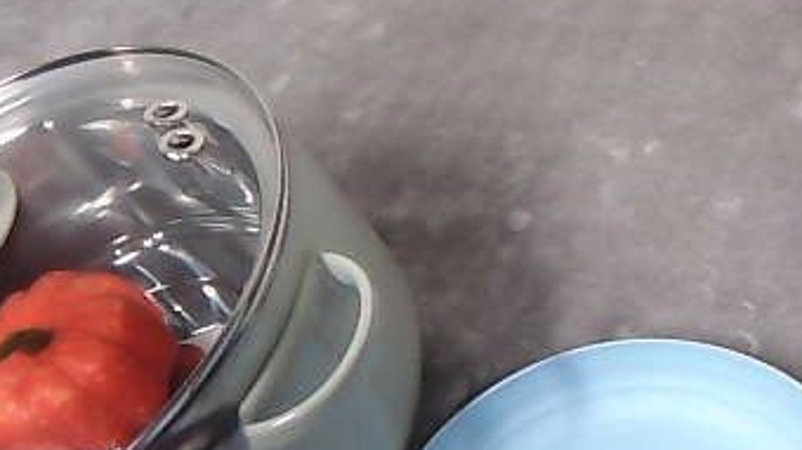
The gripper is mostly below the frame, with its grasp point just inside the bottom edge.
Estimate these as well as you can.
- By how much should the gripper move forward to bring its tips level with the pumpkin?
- 22.9 cm.
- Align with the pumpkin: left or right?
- Left.
